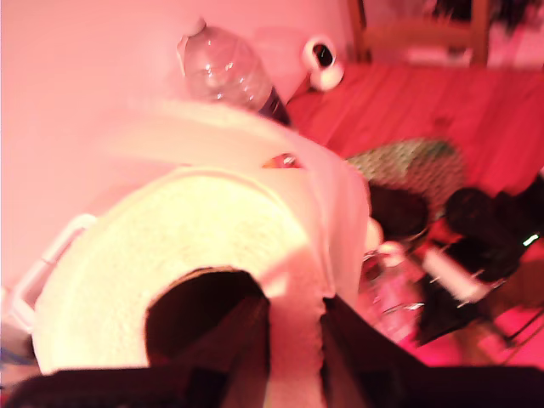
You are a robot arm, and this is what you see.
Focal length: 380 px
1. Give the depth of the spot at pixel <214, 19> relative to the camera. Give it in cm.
76cm.
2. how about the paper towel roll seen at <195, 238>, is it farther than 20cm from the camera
No.
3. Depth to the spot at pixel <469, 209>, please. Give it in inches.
17in.
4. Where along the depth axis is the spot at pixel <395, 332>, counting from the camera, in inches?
22in.
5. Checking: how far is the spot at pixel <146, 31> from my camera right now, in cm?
67cm.
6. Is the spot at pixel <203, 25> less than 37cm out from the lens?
No.
